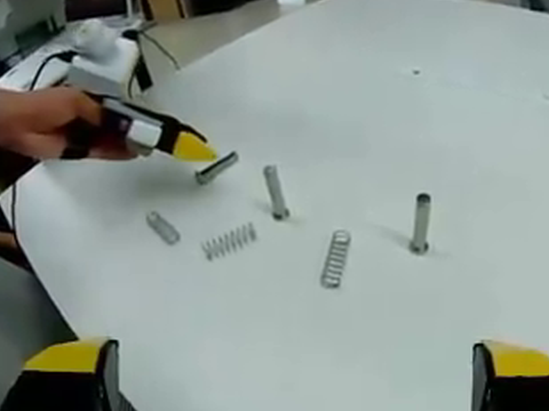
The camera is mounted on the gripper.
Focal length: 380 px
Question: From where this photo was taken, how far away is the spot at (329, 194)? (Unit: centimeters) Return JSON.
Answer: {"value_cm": 37.9}

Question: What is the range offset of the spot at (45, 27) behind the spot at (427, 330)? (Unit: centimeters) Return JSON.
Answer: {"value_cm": 439.2}

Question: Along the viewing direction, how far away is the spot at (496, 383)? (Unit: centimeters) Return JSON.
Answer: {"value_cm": 8.1}

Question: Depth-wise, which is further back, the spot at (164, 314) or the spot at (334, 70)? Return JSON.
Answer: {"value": "spot at (334, 70)"}

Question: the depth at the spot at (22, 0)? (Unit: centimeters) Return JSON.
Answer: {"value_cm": 433.2}

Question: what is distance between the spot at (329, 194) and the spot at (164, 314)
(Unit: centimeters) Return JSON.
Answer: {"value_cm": 19.8}

